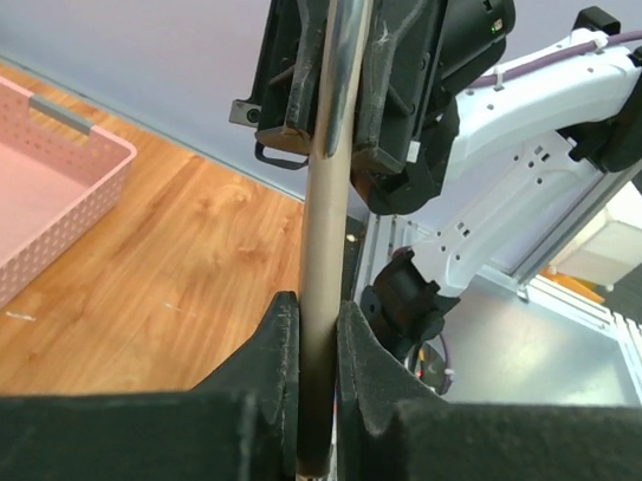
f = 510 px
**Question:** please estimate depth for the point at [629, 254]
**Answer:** 1.860 m.

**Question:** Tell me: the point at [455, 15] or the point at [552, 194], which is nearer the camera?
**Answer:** The point at [455, 15].

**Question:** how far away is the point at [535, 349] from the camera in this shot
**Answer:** 0.796 m.

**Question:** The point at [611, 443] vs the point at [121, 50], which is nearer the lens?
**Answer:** The point at [611, 443].

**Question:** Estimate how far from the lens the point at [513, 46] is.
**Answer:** 0.699 m.

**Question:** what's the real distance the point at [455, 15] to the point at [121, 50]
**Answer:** 0.696 m.

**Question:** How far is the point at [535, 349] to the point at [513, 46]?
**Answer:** 0.455 m.

